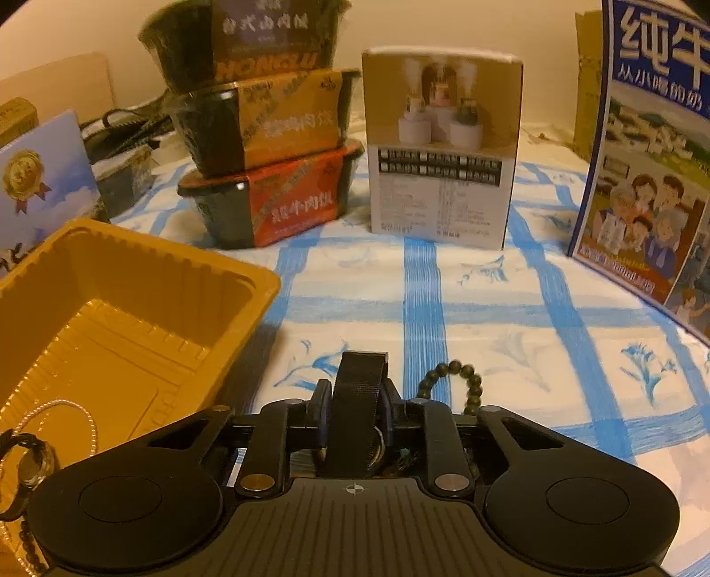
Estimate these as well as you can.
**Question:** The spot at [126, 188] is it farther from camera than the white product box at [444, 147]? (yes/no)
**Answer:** Yes.

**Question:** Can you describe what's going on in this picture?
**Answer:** A black gripper reaches in from the bottom of the view over a cloth-covered table, with a dark bead string just beyond it. A yellow tray holding a watch and some bead strings is on the left. Stacked food containers and several printed boxes stand towards the back.

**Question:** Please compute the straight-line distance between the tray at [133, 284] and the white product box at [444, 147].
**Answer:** 27.0 cm.

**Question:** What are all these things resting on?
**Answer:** A white cloth with blue stripes

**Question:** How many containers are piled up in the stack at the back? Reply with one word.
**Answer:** Three

